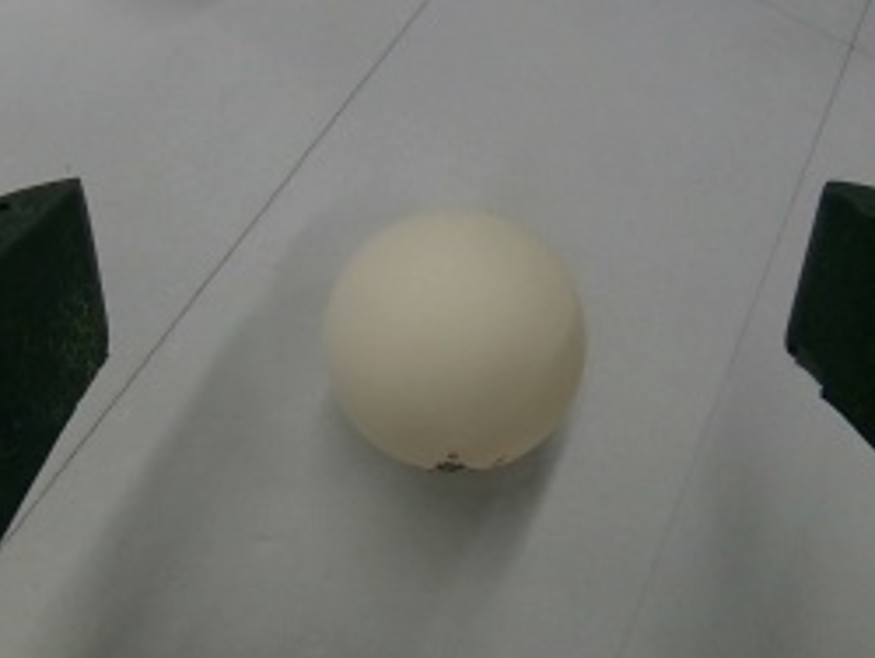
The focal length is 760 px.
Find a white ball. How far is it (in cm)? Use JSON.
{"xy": [453, 306], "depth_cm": 10.2}
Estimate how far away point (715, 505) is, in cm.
13.3
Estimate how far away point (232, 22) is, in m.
0.166
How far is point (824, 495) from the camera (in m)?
0.136
